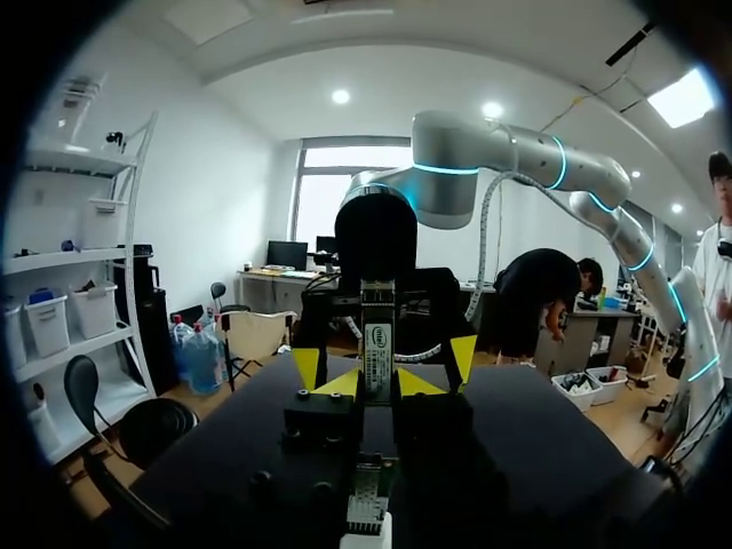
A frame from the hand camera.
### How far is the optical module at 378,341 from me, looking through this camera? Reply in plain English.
From the viewpoint of this photo, the optical module at 378,341 is 12.1 cm away.

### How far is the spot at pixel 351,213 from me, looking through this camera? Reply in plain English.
From the viewpoint of this photo, the spot at pixel 351,213 is 18.4 cm away.

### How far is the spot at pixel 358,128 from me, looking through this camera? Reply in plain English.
From the viewpoint of this photo, the spot at pixel 358,128 is 259.3 cm away.

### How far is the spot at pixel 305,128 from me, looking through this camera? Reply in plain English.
From the viewpoint of this photo, the spot at pixel 305,128 is 257.2 cm away.

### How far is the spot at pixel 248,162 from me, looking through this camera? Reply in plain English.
From the viewpoint of this photo, the spot at pixel 248,162 is 237.1 cm away.

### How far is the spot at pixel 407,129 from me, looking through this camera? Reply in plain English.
From the viewpoint of this photo, the spot at pixel 407,129 is 253.4 cm away.

